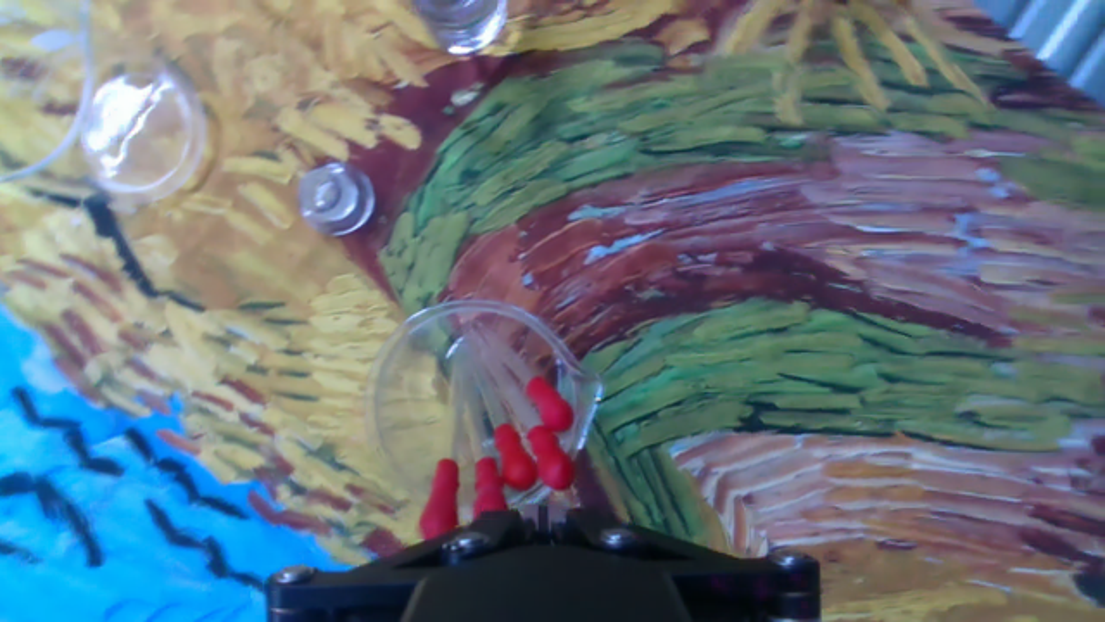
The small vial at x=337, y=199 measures 4.0 centimetres across.
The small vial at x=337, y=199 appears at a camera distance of 40.6 centimetres.
